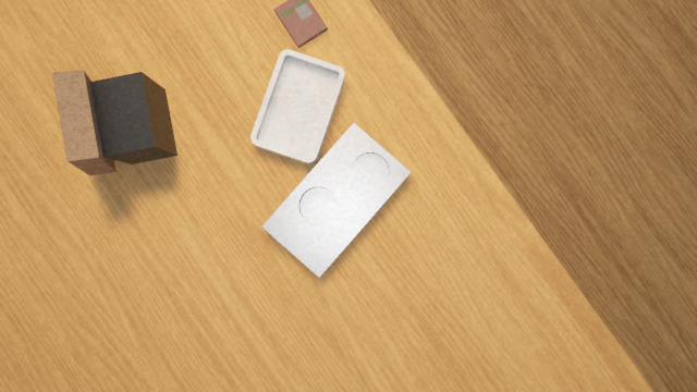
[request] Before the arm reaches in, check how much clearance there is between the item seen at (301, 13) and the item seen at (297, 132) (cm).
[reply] 1.0 centimetres
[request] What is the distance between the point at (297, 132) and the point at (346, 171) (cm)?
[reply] 7.3 centimetres
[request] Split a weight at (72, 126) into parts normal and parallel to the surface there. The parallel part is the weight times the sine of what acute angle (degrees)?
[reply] 17°
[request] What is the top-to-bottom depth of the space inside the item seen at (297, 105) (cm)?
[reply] 1.2 centimetres
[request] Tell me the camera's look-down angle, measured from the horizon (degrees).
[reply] 87°
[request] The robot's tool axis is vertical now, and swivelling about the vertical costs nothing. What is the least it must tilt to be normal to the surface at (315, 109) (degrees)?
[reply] 0°
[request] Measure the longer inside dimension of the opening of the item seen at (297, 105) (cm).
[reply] 10.2 centimetres
